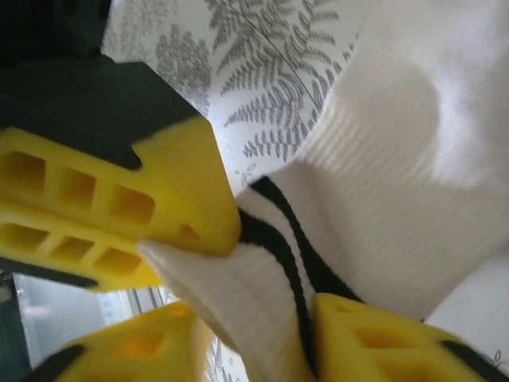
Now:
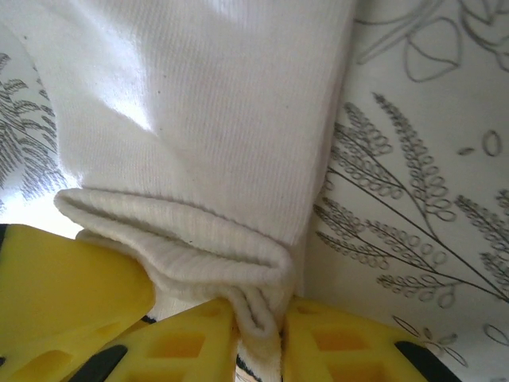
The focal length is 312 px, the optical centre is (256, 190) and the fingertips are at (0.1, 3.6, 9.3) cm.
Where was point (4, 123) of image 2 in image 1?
[279, 55]
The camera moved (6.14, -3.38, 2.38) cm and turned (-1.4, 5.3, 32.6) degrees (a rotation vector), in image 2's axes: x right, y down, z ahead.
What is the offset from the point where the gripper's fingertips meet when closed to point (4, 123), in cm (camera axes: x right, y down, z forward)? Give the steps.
In image 1: (279, 55)
Lens distortion: small
Corrected for the turn = (279, 55) rotated by (1.4, -5.3, -32.6) degrees = (172, 62)
Parallax in x = 172 - 4 = 168 px
Pixels from centre = 172 - 256 = -84 px
Depth = (focal length × move right - pixels from centre × move ahead) / parallax = (312 × 6.14 - (-84) × 2.38) / 168 = (1915.68 - (-199.92)) / 168 = 2115.6 / 168 = 12.6 cm
Right of the camera ≈ -10.4 cm
Down from the camera ≈ -2.7 cm
Offset = (right, down, depth) - fingertips = (-10.4, -2.7, 12.6) - (0.1, 3.6, 9.3) = (-10.5, -6.3, 3.3) cm
Between the fingers? no
